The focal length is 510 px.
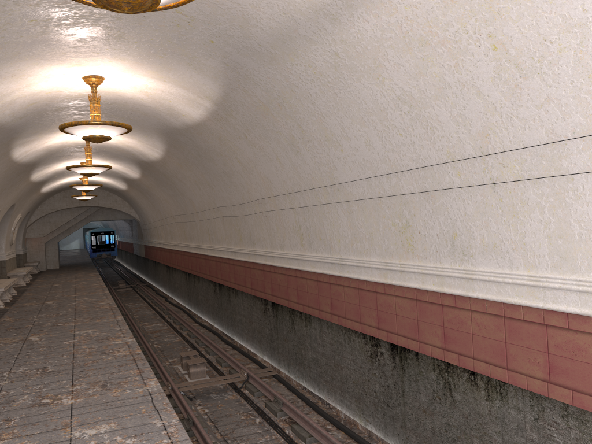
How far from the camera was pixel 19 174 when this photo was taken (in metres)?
13.6

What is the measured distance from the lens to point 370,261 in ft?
20.0

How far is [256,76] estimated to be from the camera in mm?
6064

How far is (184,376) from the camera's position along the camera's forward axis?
32.6ft

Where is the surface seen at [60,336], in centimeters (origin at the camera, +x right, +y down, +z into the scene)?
(-403, 197, 880)

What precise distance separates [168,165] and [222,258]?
279cm

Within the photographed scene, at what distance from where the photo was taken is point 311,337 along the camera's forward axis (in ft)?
26.6

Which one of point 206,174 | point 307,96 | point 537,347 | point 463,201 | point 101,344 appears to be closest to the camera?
point 537,347

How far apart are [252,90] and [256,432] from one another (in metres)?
4.61

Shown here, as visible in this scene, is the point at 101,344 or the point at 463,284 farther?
the point at 101,344

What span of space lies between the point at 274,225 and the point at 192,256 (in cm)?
754

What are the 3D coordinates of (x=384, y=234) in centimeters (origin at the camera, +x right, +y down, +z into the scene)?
(100, 14, 578)

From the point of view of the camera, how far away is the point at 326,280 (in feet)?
23.9

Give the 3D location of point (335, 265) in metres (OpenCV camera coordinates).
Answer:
(0.54, 0.59, 6.97)

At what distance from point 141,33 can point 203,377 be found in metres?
6.41

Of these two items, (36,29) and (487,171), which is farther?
(36,29)

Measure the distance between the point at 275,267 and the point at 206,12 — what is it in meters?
5.01

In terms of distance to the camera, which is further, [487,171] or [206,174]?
[206,174]

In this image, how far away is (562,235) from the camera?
144 inches

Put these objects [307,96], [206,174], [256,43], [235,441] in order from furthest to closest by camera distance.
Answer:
[206,174] → [235,441] → [307,96] → [256,43]

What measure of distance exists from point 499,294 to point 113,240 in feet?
140

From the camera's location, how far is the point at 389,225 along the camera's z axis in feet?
18.5

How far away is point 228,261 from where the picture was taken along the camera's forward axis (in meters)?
12.0
